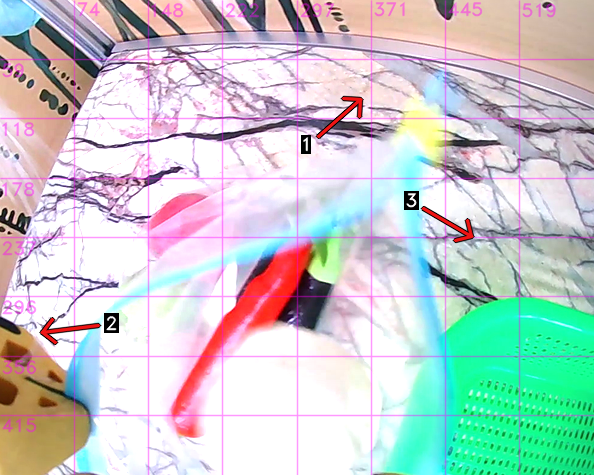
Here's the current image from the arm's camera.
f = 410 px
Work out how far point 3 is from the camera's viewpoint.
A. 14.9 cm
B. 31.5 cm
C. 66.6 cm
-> B. 31.5 cm
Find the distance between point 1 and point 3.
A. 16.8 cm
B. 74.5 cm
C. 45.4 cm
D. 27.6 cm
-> A. 16.8 cm
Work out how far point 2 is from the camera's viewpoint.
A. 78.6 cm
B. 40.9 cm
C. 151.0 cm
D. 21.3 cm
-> B. 40.9 cm
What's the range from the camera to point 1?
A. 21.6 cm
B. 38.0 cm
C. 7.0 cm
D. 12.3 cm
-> B. 38.0 cm
